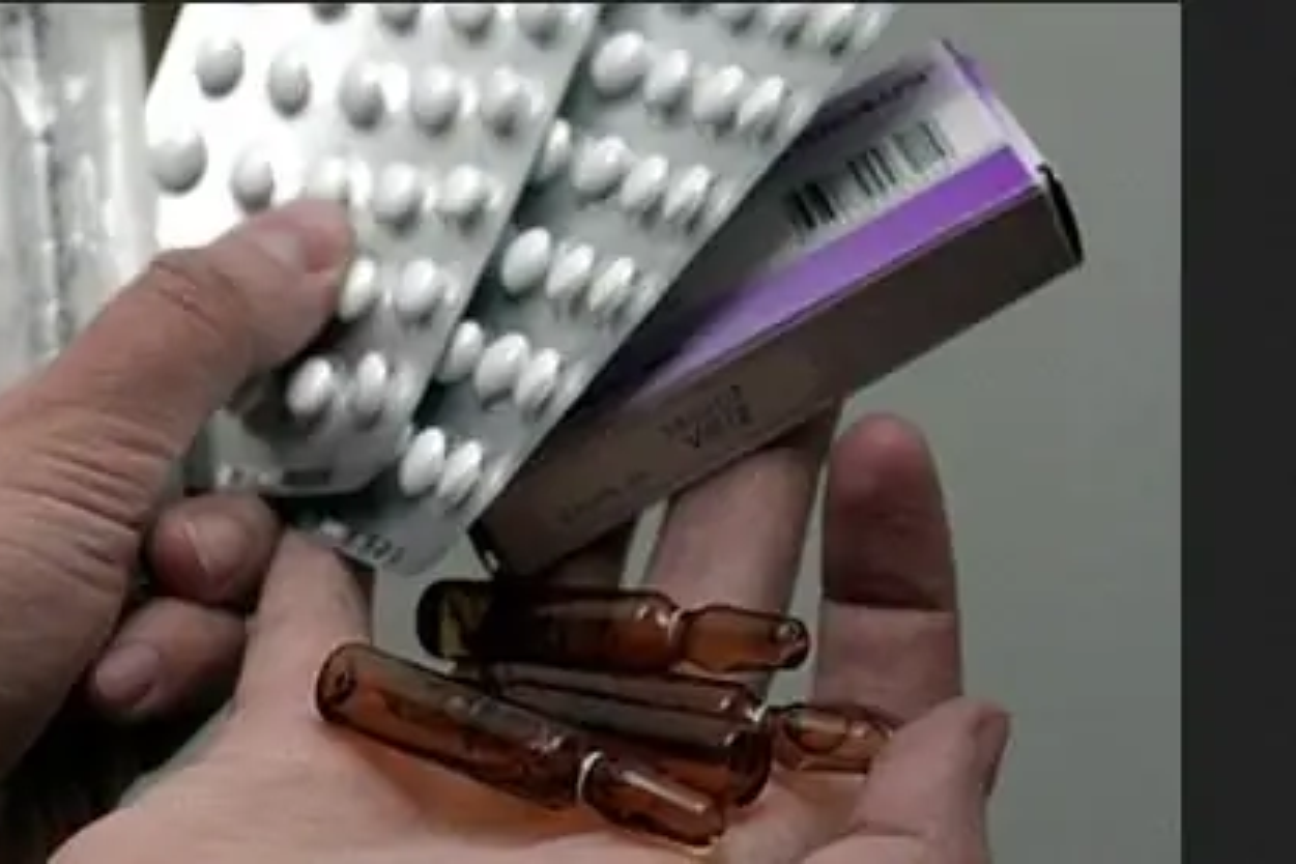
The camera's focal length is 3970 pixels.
Question: Based on this photo, what's the distance between the amber glass ampoule seen at (505, 744) and the spot at (1080, 306)?
Options: 0.104 metres | 0.184 metres
Answer: 0.184 metres

Question: From the viewpoint of this shot, is the amber glass ampoule seen at (505, 744) under 0.5 metres away?
Options: No | Yes
Answer: No

Question: Is the spot at (1080, 306) less than 1.6 metres from the camera?
Options: No | Yes
Answer: Yes

Question: Estimate depth: the spot at (1142, 188).
Options: 0.760 metres | 2.792 metres | 1.457 metres | 0.397 metres
Answer: 0.760 metres

Question: the depth at the spot at (386, 402)?
Options: 0.218 metres | 0.373 metres | 1.097 metres | 0.640 metres
Answer: 0.640 metres

Question: Estimate depth: the spot at (399, 275).
Options: 0.648 metres | 1.163 metres
Answer: 0.648 metres

Question: For the log: distance between the spot at (1142, 188) and the spot at (386, 402)?
Options: 0.195 metres | 0.130 metres
Answer: 0.195 metres

